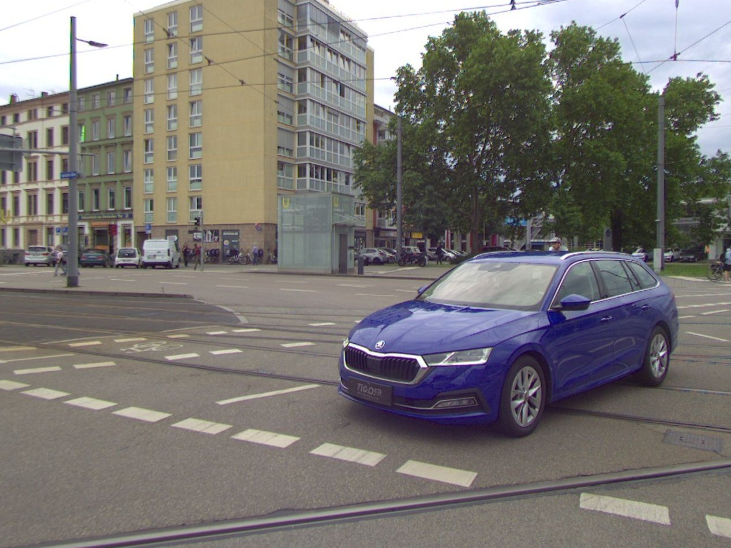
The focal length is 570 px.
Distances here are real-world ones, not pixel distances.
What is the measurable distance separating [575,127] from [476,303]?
1977 inches

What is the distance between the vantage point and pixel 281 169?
50.4 m

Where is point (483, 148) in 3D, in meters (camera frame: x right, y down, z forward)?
(9.31, -9.56, 45.72)

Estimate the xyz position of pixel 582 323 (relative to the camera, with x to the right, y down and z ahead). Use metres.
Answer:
(1.95, 0.43, 5.37)

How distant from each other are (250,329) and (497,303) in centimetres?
637

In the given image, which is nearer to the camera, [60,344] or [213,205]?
[60,344]

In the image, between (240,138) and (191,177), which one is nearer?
(240,138)

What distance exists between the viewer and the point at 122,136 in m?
53.2

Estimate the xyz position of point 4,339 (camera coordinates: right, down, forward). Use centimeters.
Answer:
(-608, 107, 931)

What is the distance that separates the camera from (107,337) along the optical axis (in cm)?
950

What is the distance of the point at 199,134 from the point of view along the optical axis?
49.0 meters

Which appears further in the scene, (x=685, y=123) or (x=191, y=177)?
(x=685, y=123)

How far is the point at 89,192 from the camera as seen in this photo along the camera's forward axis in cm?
5555

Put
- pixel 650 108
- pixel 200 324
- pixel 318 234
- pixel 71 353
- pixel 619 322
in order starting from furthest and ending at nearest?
pixel 650 108 → pixel 318 234 → pixel 200 324 → pixel 71 353 → pixel 619 322

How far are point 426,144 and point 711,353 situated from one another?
37809 mm

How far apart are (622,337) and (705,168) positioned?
177 feet

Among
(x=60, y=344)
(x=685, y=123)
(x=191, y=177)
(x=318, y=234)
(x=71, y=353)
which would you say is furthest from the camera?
(x=685, y=123)

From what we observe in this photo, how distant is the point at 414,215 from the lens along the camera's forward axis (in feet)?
154

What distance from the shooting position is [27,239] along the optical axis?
6049 centimetres

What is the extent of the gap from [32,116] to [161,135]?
2208cm

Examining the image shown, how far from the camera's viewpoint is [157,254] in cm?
3735

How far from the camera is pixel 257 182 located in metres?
45.9

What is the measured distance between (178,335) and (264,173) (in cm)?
3723
